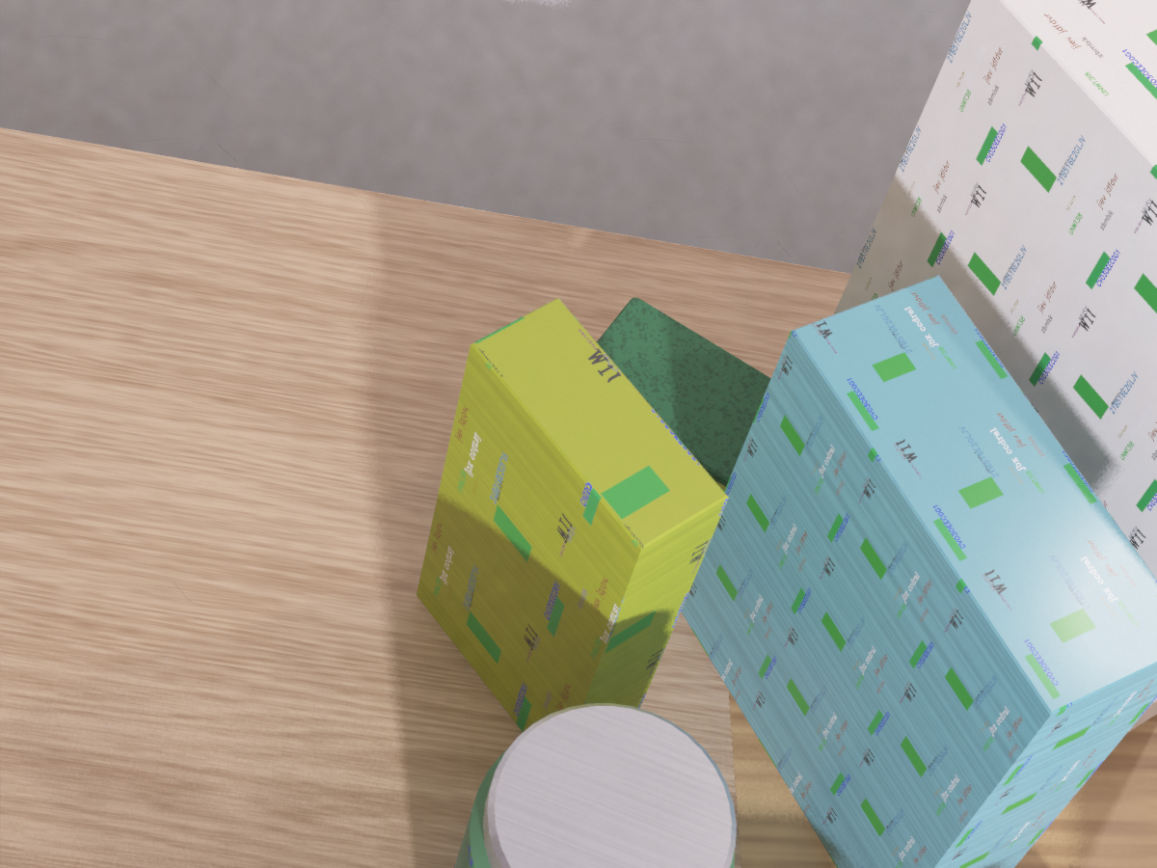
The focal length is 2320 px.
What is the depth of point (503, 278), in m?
1.03
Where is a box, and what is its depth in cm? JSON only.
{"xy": [562, 523], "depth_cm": 79.7}
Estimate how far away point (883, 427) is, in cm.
77.6
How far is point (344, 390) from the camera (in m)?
0.99
